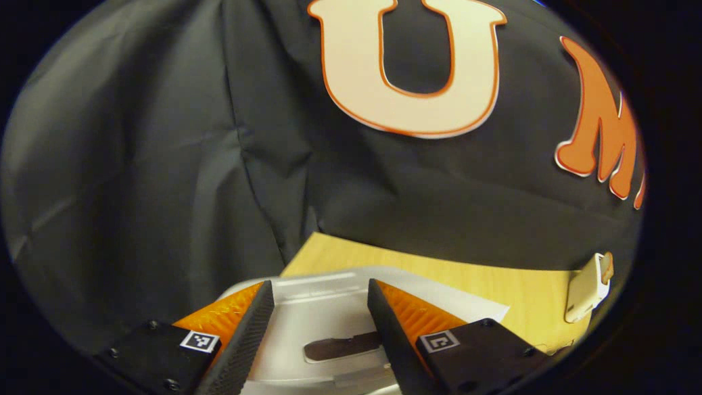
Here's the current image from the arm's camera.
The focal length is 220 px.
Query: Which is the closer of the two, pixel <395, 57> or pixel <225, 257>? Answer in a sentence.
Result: Pixel <395, 57> is nearer.
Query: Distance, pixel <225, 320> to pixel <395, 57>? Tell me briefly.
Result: Somewhere around 0.309 metres.
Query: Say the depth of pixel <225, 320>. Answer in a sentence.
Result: Pixel <225, 320> sits about 0.079 metres away.
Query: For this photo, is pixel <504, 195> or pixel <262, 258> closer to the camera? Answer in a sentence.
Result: Pixel <504, 195> is nearer the lens.
